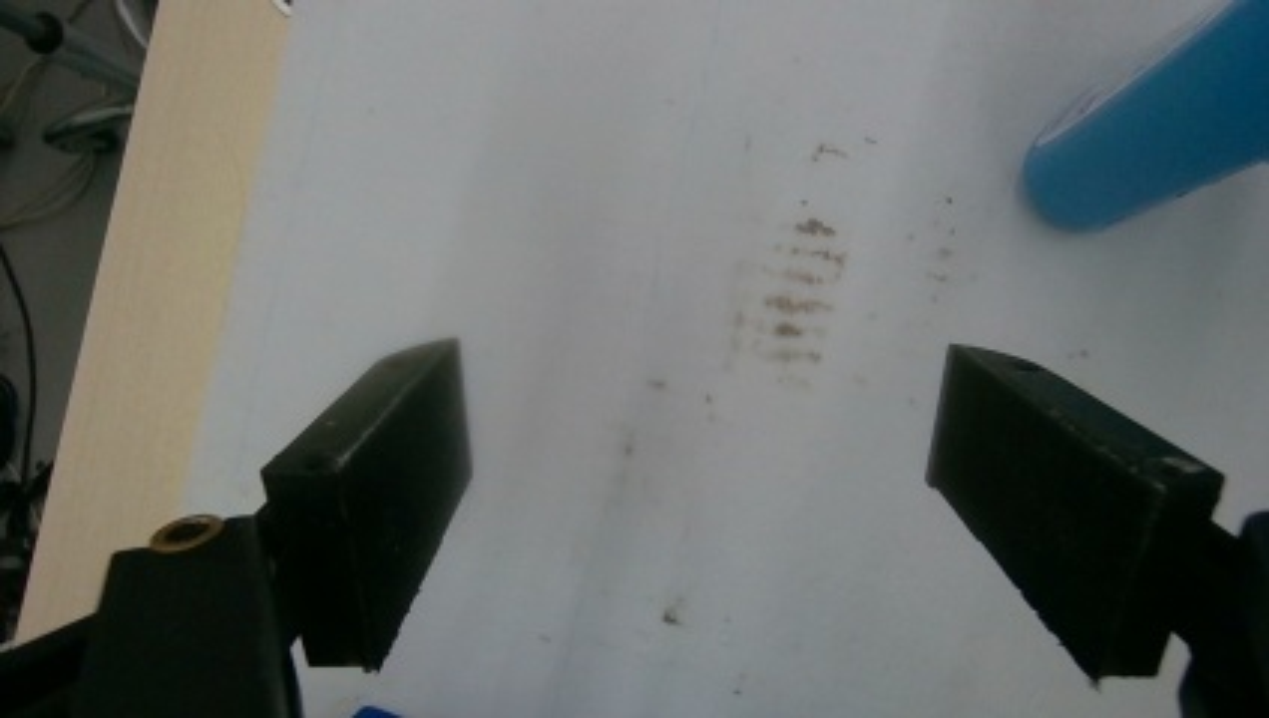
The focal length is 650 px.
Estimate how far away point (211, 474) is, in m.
0.312
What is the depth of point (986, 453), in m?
0.090
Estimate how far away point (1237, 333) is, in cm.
25.7
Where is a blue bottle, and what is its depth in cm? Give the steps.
Location: (1165, 130)
Endpoints: (1135, 72), (1193, 187)
Size in pixels = sqrt((1193 - 1135)^2 + (187 - 72)^2) = 129 px
Actual size: about 3.9 cm
Distance = focal length * actual size / size in pixels = 650 * 3.9 / 129 = 19.7 cm
